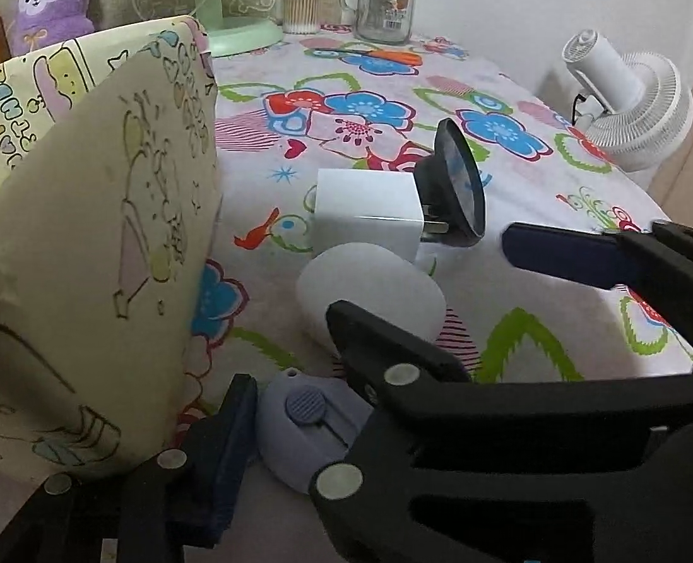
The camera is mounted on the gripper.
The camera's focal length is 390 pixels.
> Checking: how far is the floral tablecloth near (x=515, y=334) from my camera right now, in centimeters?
15.4
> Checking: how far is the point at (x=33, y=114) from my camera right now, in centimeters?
12.8
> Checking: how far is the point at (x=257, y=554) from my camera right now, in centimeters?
9.1
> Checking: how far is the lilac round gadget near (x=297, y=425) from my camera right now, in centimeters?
11.0
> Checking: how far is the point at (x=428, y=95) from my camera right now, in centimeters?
32.5
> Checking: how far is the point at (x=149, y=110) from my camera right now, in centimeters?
8.2
